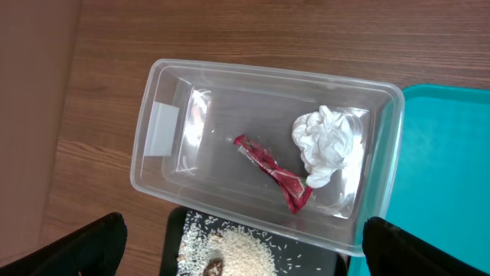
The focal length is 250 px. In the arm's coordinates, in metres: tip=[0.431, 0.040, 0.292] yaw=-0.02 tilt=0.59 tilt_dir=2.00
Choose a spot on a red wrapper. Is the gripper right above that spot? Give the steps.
Red wrapper: at (296, 192)
Where the gripper would land: (297, 176)
Error right in the image ≈ -0.001 m
Error up in the image ≈ -0.023 m
Image right, in the arm's axes = (cos(yaw), sin(yaw)) = (cos(-0.02), sin(-0.02)) = (1.000, -0.020)
Image up, in the arm's axes = (-sin(yaw), cos(yaw)) = (0.020, 1.000)
Move = error right * image right + error up * image up = -0.001 * (1.000, -0.020) + (-0.023) * (0.020, 1.000) = (-0.001, -0.023) m
New position = tip + move = (0.431, 0.040) + (-0.001, -0.023) = (0.430, 0.017) m
Length of the move = sqrt((-0.001)^2 + (-0.023)^2) = 0.023 m
Lined up (within 0.02 m)? 0.023 >= 0.02, so no
